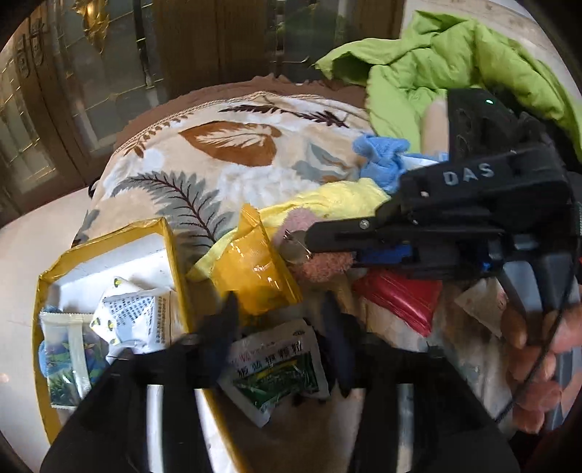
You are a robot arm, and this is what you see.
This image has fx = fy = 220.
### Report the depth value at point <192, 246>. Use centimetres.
About 19.8 centimetres

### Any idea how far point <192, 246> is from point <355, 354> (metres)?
About 0.170 metres

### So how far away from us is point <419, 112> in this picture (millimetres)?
About 317 millimetres

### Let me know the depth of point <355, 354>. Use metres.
About 0.073 metres

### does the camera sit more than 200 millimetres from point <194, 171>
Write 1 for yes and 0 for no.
1

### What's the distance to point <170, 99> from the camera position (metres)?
About 0.709 metres

